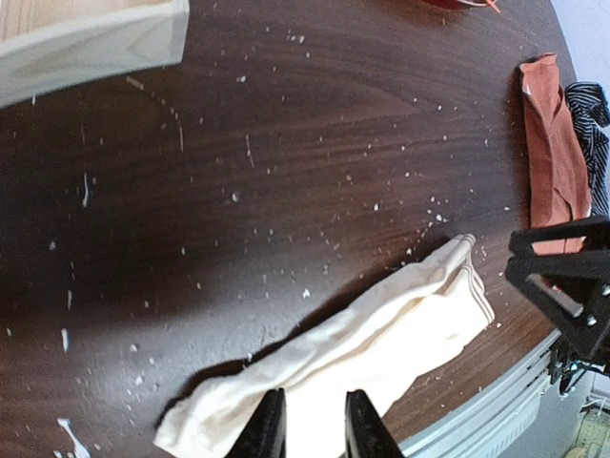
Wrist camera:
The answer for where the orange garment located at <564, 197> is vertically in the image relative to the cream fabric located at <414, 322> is up.
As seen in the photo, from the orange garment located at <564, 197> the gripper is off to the left.
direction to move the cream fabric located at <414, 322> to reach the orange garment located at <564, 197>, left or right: right
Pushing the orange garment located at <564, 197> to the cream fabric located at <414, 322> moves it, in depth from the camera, closer
